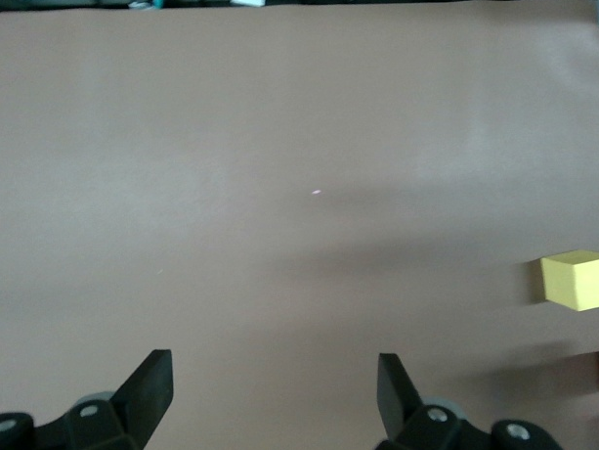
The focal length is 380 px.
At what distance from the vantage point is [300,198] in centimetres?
51.1

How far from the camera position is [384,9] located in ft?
1.643

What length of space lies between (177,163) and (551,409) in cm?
65.5

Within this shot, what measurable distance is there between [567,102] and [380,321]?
404mm

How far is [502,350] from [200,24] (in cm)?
61.7

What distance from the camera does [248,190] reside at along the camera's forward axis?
504 millimetres

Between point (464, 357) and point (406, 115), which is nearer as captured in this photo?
point (406, 115)

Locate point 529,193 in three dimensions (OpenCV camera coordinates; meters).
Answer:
(0.327, -0.045, 0.537)

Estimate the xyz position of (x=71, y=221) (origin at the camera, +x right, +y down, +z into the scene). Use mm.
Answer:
(-296, -4, 489)

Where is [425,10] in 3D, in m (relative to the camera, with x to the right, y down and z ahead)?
(0.168, -0.285, 0.505)

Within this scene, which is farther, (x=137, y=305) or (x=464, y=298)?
(x=464, y=298)

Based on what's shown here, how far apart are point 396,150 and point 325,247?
164mm

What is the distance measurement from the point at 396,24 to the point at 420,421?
0.520 metres

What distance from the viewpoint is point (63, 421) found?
0.107 metres

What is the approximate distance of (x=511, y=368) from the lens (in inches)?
21.87

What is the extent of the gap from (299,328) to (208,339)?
12.6 cm

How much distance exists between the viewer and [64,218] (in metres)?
0.488

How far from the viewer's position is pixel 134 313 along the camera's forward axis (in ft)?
1.655

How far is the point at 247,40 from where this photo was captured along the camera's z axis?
0.490m

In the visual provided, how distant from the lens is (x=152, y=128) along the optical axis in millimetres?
489
